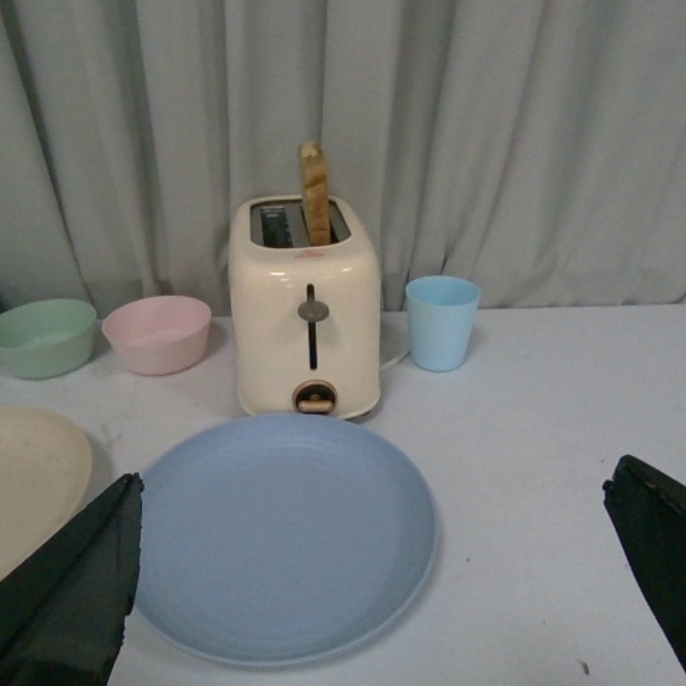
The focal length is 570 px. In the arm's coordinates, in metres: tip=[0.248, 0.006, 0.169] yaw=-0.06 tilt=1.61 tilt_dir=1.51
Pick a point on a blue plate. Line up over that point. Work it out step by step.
Blue plate: pixel (284, 533)
Going straight down, the gripper lands: below the picture
Error right in the picture ~ -0.033 m
Error up in the picture ~ 0.231 m
Picture right, in the arm's axes = (cos(yaw), sin(yaw)) = (cos(-0.06), sin(-0.06)) = (0.998, -0.060)
Picture up, in the arm's axes = (-sin(yaw), cos(yaw)) = (0.060, 0.998)
Move = error right * picture right + error up * picture up = -0.033 * (0.998, -0.060) + 0.231 * (0.060, 0.998) = (-0.019, 0.233) m
Target = tip + move = (0.248, 0.006) + (-0.019, 0.233) = (0.229, 0.239) m
Distance to move = sqrt((-0.019)**2 + 0.233**2) = 0.234 m
Lined up before moving (within 0.02 m)? 0.234 >= 0.02, so no
